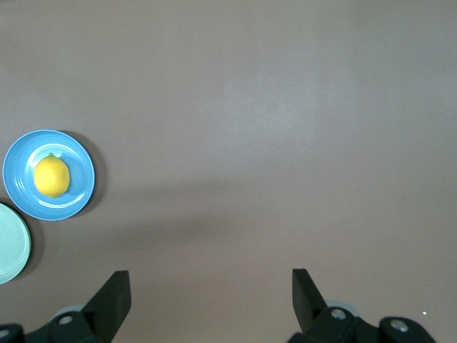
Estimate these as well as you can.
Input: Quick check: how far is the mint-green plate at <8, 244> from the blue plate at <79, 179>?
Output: About 0.224 metres.
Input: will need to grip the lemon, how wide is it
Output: About 0.073 metres.
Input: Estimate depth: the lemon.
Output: About 0.554 metres.
